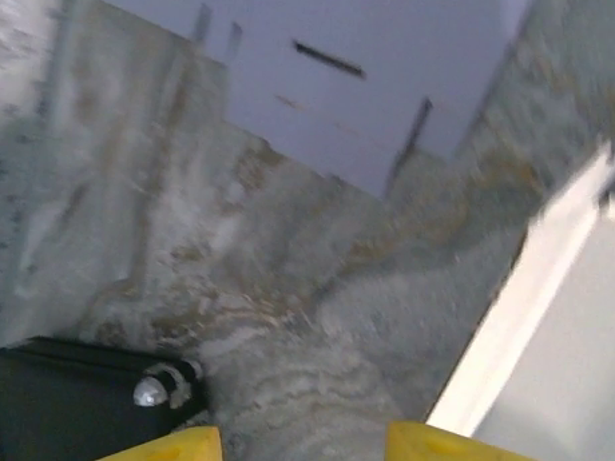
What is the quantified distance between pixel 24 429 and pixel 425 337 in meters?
0.34

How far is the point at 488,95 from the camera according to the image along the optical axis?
0.29 meters

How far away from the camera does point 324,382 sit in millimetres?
364

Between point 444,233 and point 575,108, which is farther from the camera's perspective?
point 444,233

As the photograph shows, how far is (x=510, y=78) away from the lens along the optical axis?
0.29m

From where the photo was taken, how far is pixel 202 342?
0.41m

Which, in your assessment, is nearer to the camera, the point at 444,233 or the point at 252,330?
the point at 444,233

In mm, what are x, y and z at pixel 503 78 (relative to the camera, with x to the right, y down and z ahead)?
(106, -83, 288)

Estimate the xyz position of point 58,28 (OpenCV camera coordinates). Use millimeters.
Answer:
(-210, -170, 441)

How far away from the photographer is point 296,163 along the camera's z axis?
0.35m

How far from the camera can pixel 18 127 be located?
1.538 feet

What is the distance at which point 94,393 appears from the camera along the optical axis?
1.234 ft

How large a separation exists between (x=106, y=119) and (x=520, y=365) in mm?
356

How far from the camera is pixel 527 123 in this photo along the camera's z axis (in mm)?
285

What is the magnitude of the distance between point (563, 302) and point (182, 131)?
281 mm

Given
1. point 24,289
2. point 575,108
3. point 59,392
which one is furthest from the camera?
point 24,289

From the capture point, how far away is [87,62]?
16.80 inches

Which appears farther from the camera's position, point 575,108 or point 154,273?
point 154,273

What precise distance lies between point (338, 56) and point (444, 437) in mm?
279

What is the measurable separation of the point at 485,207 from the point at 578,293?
0.07 metres

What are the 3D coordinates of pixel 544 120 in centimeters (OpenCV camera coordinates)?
(12.6, -5.8, 28.1)

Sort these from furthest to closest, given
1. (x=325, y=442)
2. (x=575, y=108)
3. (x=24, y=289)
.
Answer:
(x=24, y=289), (x=325, y=442), (x=575, y=108)

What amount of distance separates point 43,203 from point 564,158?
427 mm
